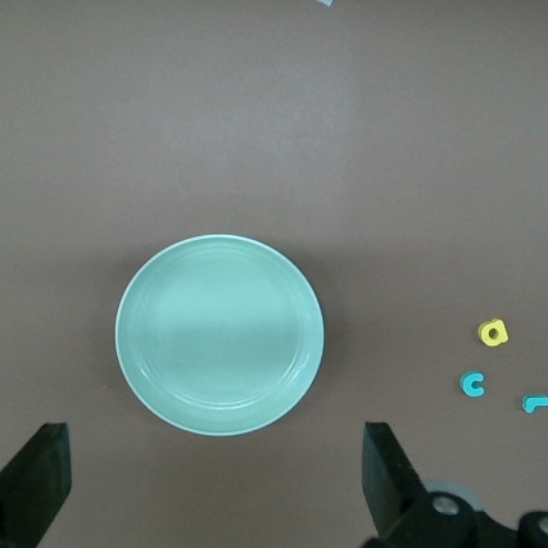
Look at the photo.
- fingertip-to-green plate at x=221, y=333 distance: 13.0 inches
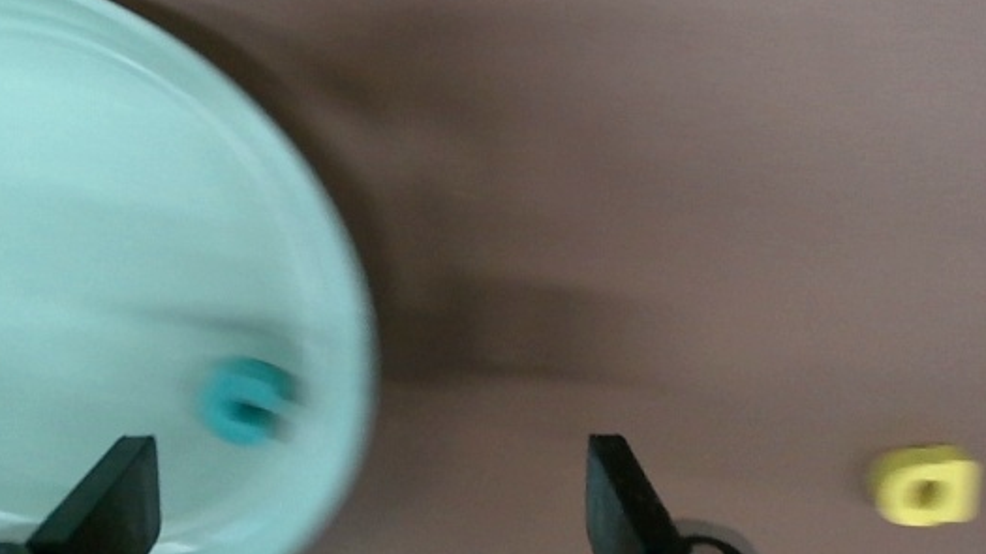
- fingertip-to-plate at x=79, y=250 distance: 3.9 inches
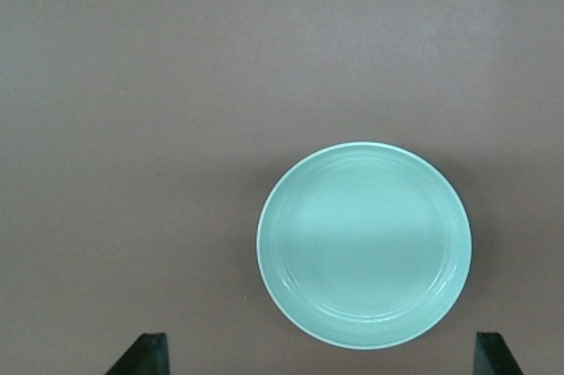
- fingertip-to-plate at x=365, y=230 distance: 13.1 inches
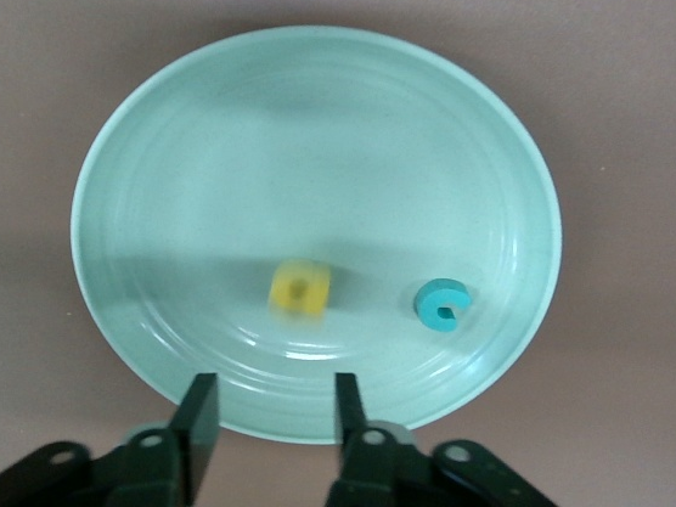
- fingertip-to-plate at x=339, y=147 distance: 3.9 inches
